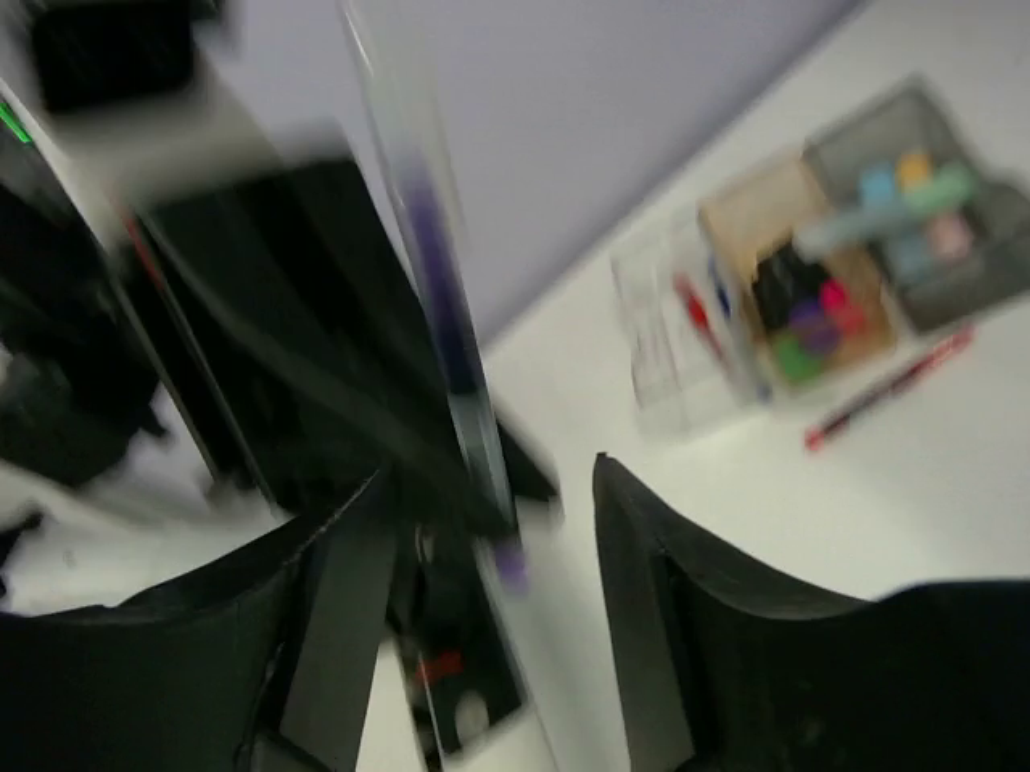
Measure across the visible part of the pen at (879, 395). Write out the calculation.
True size ≈ 11.6 cm
Opposite edges: (805, 445), (971, 334)
Size in the image = √((971 - 805)² + (445 - 334)²) = 200 px
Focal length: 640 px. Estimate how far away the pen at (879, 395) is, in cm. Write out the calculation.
Distance from the camera = focal length · true size / size in the image = 640 · 11.6 / 200 = 37.1 cm
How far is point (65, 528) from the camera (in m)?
0.420
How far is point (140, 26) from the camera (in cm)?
15.6
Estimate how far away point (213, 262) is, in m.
0.155
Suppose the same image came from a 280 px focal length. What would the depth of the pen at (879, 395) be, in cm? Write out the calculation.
Distance from the camera = focal length · true size / size in the image = 280 · 11.6 / 200 = 16.2 cm
